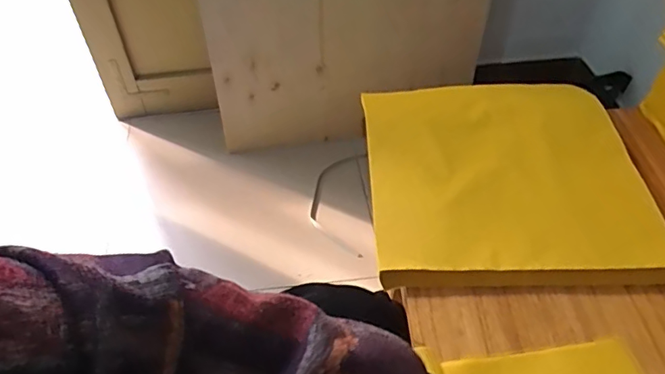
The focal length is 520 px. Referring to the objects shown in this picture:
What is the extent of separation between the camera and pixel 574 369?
1.501 feet

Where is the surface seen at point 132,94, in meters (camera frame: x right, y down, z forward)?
(-0.503, -0.232, 1.284)

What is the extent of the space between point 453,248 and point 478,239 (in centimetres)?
2.8

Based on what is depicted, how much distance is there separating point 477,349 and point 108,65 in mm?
1090

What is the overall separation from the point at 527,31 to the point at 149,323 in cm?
125.6

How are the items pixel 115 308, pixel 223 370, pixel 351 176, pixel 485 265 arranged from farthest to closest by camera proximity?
pixel 351 176
pixel 485 265
pixel 223 370
pixel 115 308

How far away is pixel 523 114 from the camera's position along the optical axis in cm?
67.2

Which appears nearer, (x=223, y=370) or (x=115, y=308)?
(x=115, y=308)

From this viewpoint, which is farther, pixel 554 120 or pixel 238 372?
pixel 554 120

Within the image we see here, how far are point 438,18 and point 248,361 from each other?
3.232 ft

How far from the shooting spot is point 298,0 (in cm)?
110.8

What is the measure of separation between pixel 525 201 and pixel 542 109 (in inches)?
6.39

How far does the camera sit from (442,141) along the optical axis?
0.623m

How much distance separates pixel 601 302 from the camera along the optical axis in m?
0.507

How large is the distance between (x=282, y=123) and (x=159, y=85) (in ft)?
1.072

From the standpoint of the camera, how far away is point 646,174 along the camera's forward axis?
2.031 ft

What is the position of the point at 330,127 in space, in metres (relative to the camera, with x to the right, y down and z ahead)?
(-0.008, -0.147, 1.294)

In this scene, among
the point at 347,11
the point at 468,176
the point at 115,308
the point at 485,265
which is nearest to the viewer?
the point at 115,308

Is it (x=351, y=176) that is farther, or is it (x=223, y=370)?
(x=351, y=176)

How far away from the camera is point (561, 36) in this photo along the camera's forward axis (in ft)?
4.380

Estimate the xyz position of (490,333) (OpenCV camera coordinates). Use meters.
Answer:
(0.148, 0.138, 0.492)

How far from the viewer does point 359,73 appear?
1194mm

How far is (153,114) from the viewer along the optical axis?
1.338m
